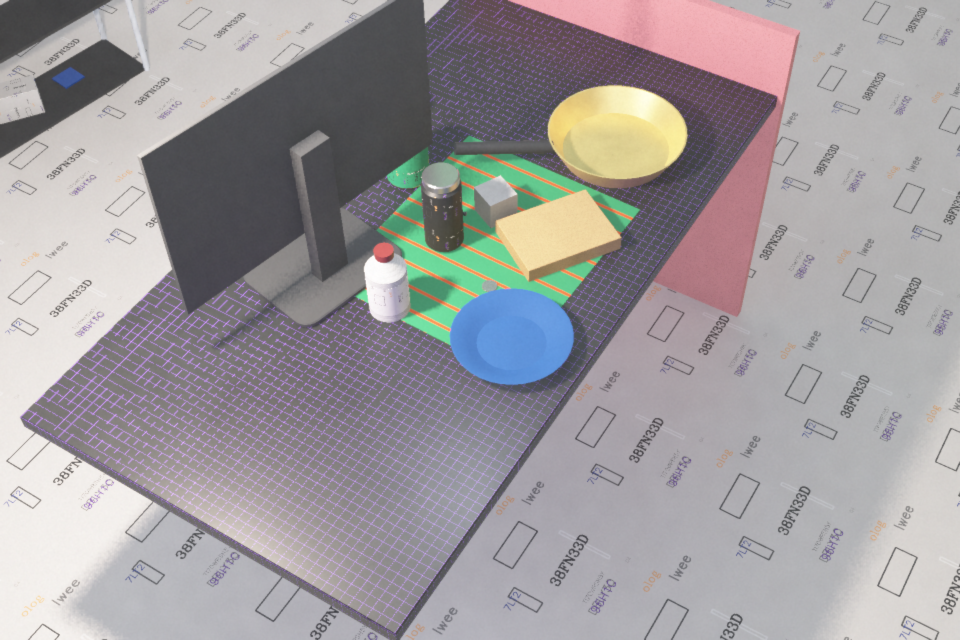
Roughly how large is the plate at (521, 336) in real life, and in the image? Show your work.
True size: about 18.7 cm
Edges: (450, 336), (573, 336)
Apparent size = 573 - 450 = 123 px
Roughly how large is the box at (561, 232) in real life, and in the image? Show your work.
True size: about 17.4 cm
Edges: (509, 252), (605, 217)
Apparent size = sqrt((605 - 509)^2 + (252 - 217)^2) = 102 px
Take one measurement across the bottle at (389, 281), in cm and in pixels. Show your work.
True size: about 6.4 cm
Edges: (366, 284), (407, 280)
Apparent size = sqrt((407 - 366)^2 + (284 - 280)^2) = 41 px
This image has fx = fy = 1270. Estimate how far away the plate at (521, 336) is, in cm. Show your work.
Depth = focal length * true size / apparent size = 1270 * 18.7 / 123 = 193.1 cm
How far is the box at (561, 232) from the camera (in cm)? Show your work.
Depth = focal length * true size / apparent size = 1270 * 17.4 / 102 = 216.6 cm
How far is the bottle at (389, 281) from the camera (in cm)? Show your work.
Depth = focal length * true size / apparent size = 1270 * 6.4 / 41 = 198.2 cm
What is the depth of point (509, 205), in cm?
209.3
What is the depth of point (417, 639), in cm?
230.7
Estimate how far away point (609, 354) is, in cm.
272.0
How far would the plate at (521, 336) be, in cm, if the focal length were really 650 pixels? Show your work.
Depth = focal length * true size / apparent size = 650 * 18.7 / 123 = 98.8 cm
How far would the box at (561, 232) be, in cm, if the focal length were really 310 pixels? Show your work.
Depth = focal length * true size / apparent size = 310 * 17.4 / 102 = 52.9 cm
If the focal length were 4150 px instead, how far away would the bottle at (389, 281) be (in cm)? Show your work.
Depth = focal length * true size / apparent size = 4150 * 6.4 / 41 = 647.8 cm
